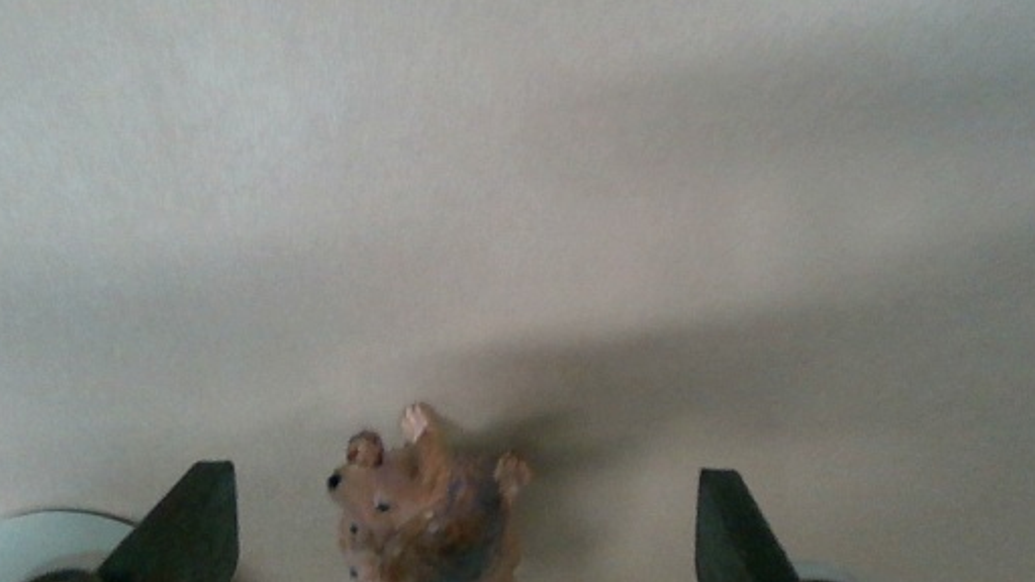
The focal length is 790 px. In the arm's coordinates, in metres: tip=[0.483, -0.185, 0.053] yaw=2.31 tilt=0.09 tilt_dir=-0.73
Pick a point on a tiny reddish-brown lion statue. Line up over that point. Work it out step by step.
Tiny reddish-brown lion statue: at (435, 558)
Where the gripper would land: (471, 506)
Error right in the picture: about -0.007 m
Error up in the picture: about -0.007 m
Picture right, in the arm's axes = (cos(yaw), sin(yaw)) = (cos(2.31), sin(2.31)) = (-0.674, 0.739)
Picture up, in the arm's axes = (-sin(yaw), cos(yaw)) = (-0.739, -0.674)
Move = error right * picture right + error up * picture up = -0.007 * (-0.674, 0.739) + (-0.007) * (-0.739, -0.674) = (0.010, 0.000) m
Goal = tip + move = (0.483, -0.185) + (0.010, 0.000) = (0.493, -0.185) m
Length of the move = sqrt(0.010^2 + 0.000^2) = 0.010 m
Lined up already (within 0.02 m)? 0.010 < 0.02, so yes
